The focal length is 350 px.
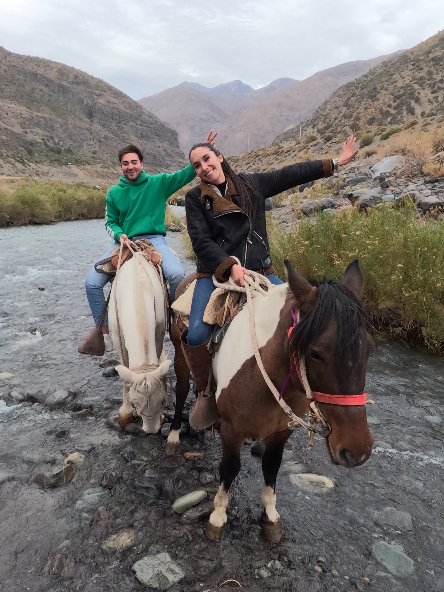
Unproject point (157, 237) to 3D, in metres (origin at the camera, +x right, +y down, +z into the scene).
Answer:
(-0.79, -0.72, 4.25)

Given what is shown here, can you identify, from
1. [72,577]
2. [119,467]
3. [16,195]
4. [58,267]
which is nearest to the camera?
[72,577]

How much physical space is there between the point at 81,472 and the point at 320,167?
3280mm

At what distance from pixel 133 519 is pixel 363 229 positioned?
17.3 feet

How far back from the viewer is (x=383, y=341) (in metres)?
5.18

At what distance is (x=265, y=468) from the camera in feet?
8.08

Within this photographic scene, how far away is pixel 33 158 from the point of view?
2349 inches

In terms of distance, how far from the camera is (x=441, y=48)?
43.6m

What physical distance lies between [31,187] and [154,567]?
2619cm

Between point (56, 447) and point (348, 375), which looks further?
point (56, 447)

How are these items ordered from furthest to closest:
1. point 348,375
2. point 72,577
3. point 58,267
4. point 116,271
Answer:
1. point 58,267
2. point 116,271
3. point 72,577
4. point 348,375

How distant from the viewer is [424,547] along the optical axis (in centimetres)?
234

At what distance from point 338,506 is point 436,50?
59.5 meters

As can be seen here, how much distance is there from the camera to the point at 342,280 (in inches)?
78.0

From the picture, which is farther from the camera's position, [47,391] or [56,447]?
[47,391]

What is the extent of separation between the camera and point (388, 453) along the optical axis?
10.5ft

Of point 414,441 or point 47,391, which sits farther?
point 47,391

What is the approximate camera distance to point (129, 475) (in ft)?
9.78

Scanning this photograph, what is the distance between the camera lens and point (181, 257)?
36.6 ft

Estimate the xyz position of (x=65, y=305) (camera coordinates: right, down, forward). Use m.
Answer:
(-3.31, 0.20, 7.32)

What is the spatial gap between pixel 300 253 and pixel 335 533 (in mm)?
4512

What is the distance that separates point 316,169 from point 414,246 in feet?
9.58

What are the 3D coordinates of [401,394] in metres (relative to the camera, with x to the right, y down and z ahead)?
(2.09, 1.15, 4.04)
